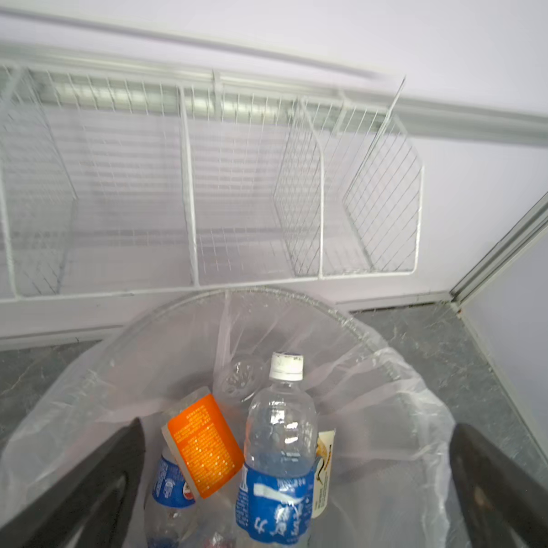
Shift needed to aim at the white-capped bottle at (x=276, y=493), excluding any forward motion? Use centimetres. left by 0.9 cm and down by 16.7 cm
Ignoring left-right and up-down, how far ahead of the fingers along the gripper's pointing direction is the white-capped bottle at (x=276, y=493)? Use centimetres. 8.1 cm
